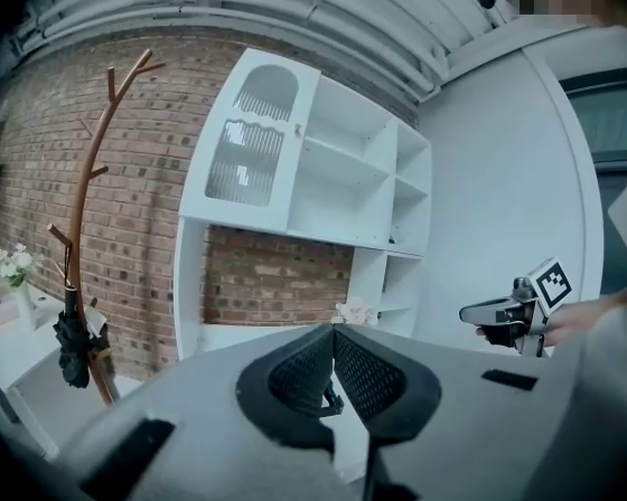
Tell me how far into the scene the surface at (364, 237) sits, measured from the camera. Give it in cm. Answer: Looks like 74.9 cm.
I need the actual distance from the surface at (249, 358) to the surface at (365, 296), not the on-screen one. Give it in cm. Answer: Straight line: 71.8 cm.
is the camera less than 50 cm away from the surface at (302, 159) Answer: No.
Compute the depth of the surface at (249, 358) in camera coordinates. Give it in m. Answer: Roughly 0.071 m.
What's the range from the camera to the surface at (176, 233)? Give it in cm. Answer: 63.8 cm, roughly.
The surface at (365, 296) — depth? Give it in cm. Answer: It's 72.1 cm away.
